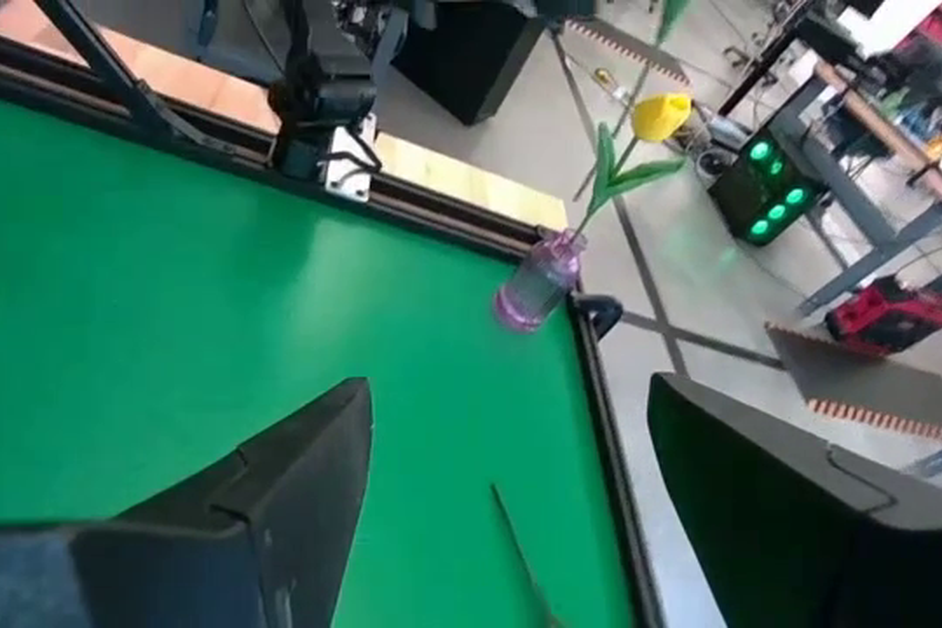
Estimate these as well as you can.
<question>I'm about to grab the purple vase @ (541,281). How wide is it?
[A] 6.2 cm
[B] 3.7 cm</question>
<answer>[A] 6.2 cm</answer>
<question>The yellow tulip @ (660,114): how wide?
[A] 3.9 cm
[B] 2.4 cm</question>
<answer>[A] 3.9 cm</answer>
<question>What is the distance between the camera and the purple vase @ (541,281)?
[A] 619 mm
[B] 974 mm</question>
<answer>[A] 619 mm</answer>
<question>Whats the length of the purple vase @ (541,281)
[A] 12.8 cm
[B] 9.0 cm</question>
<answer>[A] 12.8 cm</answer>
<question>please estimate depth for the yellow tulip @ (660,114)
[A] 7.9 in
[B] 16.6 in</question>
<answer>[B] 16.6 in</answer>
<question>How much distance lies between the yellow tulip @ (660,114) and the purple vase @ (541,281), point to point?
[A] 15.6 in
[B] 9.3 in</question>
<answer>[B] 9.3 in</answer>
